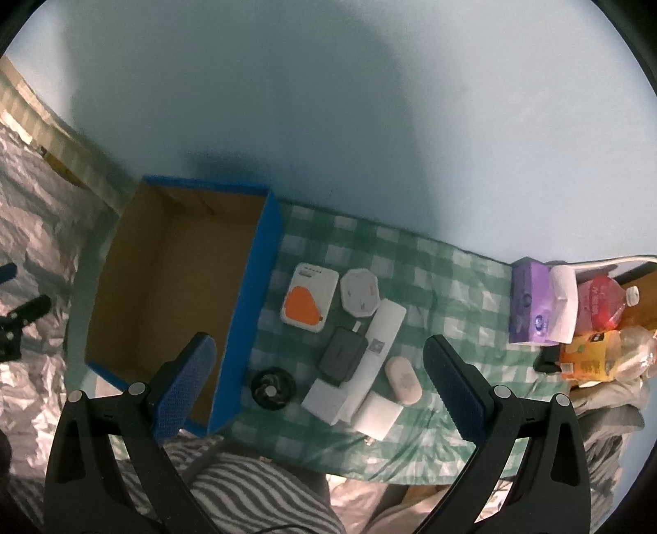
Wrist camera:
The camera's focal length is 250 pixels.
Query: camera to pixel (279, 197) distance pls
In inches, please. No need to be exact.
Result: 16 in
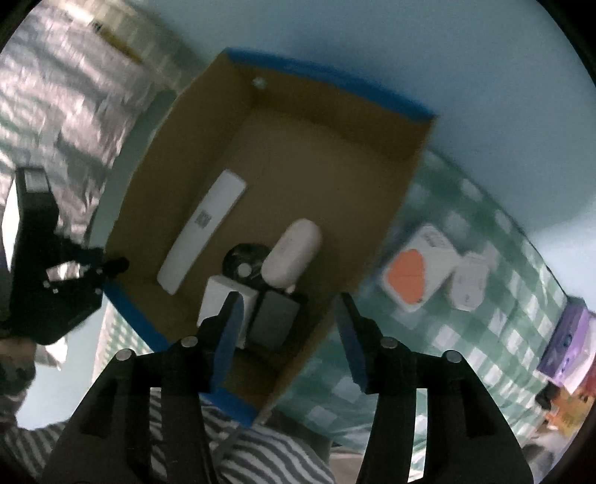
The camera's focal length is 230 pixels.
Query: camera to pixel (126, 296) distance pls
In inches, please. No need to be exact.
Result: 8 in
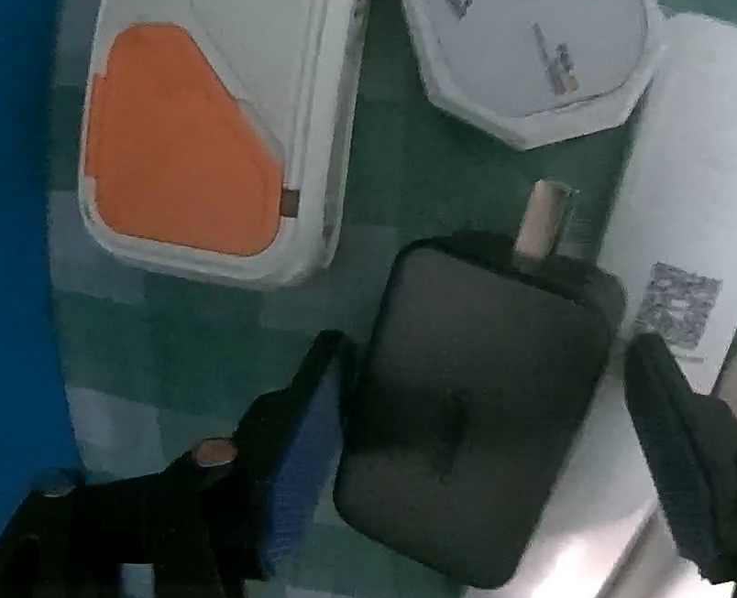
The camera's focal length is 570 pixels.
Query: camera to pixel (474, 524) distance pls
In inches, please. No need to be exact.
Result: 4 in
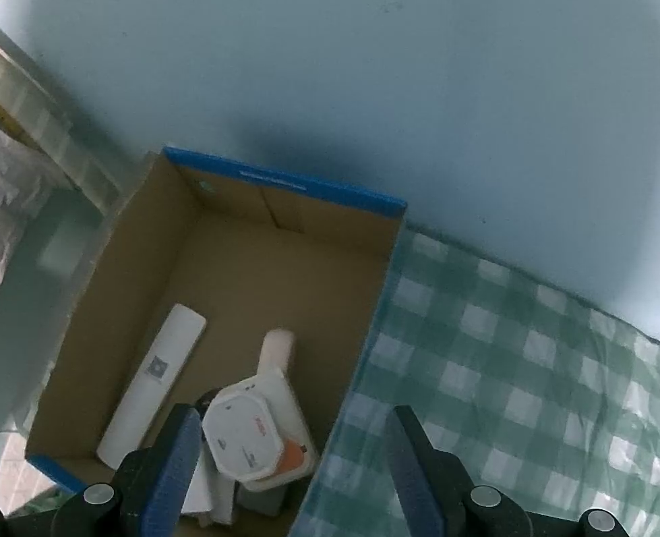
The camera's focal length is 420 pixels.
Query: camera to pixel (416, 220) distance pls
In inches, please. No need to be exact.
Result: 16 in
